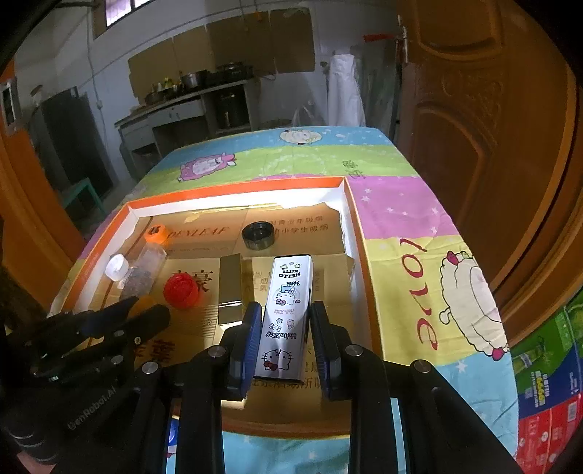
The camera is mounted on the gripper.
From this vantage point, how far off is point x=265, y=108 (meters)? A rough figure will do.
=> The camera sees point x=265, y=108 at a depth of 1.74 meters.
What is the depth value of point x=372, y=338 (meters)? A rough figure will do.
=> The distance between the lens and point x=372, y=338 is 0.12 meters.
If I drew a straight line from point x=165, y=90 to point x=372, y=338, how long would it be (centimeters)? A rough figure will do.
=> As the crow flies, point x=165, y=90 to point x=372, y=338 is 200 centimeters.
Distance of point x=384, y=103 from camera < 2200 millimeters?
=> yes
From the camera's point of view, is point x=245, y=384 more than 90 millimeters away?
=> no
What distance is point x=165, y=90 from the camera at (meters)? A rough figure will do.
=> The distance between the lens and point x=165, y=90 is 1.25 meters.
